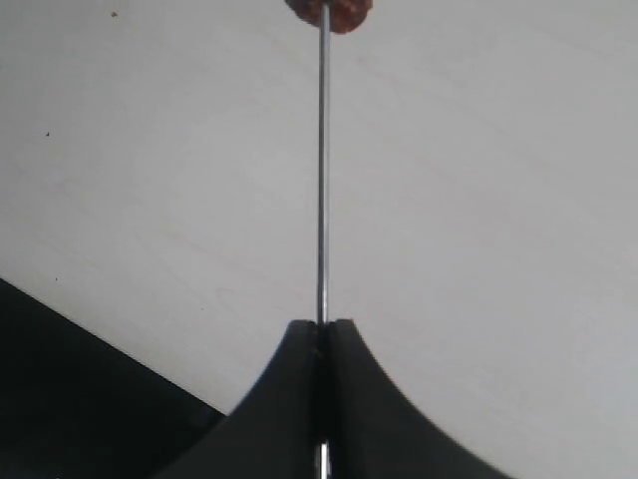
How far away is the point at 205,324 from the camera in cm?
28.0

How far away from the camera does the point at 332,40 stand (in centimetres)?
26.3

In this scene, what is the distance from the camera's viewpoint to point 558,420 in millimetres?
257

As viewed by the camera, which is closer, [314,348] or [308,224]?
[314,348]

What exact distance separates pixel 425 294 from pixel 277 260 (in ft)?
0.27

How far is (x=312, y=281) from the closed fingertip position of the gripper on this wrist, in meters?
0.15

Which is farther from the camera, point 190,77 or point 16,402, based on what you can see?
point 16,402

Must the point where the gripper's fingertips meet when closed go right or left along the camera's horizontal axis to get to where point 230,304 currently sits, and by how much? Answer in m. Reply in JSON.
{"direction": "left", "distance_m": 0.050}

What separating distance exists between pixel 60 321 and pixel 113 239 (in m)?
0.06

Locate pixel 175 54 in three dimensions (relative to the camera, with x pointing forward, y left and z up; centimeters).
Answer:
(27.4, 7.8, 9.2)

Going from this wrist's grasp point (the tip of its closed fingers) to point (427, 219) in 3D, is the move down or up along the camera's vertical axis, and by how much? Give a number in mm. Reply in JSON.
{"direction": "up", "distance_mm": 34}

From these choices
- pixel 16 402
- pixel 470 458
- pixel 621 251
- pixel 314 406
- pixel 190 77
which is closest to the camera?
pixel 470 458

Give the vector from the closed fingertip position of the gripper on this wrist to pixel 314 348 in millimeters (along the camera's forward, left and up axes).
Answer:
(-20, 2, 7)

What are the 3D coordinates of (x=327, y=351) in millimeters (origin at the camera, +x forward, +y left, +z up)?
(103, -2, -28)

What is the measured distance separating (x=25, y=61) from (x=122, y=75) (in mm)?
59

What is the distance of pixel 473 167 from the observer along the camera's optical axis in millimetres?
256

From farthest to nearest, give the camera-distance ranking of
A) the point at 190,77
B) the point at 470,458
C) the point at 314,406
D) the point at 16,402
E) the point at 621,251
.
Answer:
1. the point at 16,402
2. the point at 190,77
3. the point at 621,251
4. the point at 314,406
5. the point at 470,458

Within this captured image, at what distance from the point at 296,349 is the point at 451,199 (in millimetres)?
180

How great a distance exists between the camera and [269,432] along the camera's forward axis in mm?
71

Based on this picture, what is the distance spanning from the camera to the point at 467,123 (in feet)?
0.84

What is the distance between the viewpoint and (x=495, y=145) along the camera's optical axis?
0.25 metres

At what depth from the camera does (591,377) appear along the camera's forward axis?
10.02 inches

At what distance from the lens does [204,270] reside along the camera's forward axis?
0.28 metres

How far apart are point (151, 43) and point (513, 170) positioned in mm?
208

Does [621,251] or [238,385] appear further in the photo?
[238,385]

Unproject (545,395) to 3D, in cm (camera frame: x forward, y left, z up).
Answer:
(25.7, -11.9, -9.1)
